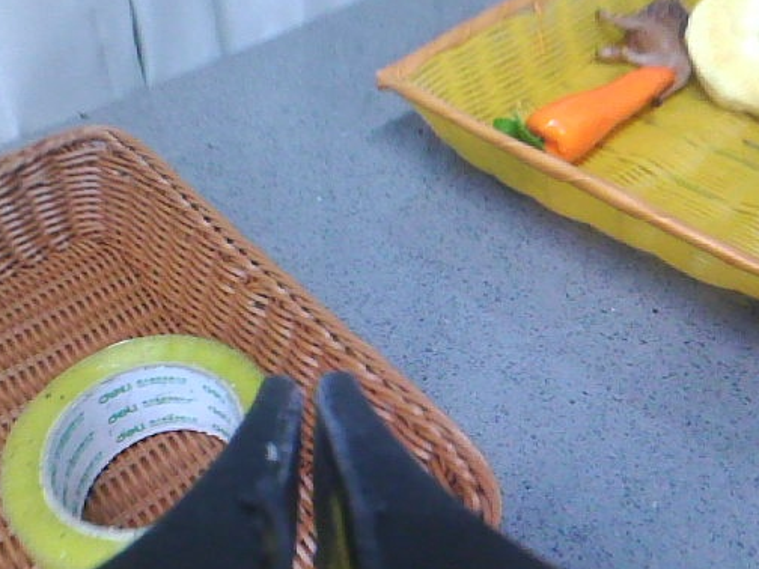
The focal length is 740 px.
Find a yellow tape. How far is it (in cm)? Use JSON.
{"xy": [139, 389], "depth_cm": 31.6}
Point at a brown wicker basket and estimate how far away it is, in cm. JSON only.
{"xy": [71, 246], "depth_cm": 45.1}
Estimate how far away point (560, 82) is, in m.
0.554
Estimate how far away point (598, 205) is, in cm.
39.5
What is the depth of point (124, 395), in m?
0.317
